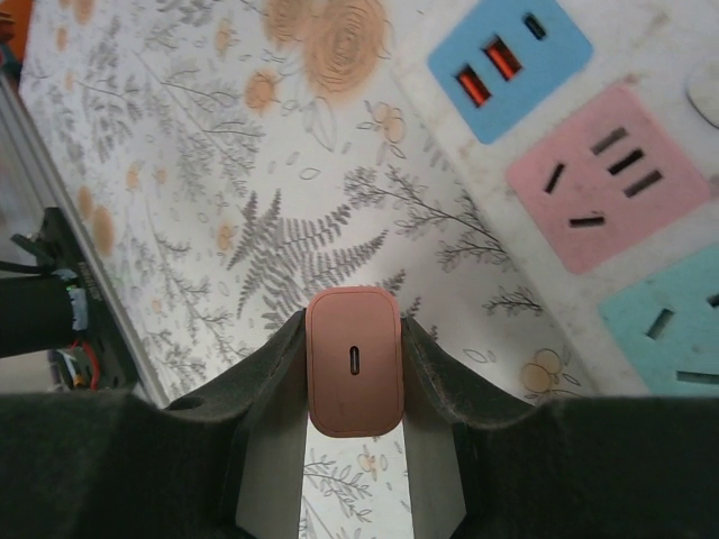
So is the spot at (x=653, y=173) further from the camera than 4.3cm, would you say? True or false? true
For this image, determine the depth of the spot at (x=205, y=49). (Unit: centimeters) 24.9cm
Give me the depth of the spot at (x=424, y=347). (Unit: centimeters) 11.1cm
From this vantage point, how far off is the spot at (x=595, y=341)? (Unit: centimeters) 10.8cm
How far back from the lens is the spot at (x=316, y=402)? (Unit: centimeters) 12.4cm
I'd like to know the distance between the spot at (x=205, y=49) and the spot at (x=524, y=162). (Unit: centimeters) 21.1cm
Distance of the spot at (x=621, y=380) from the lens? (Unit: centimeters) 10.5cm
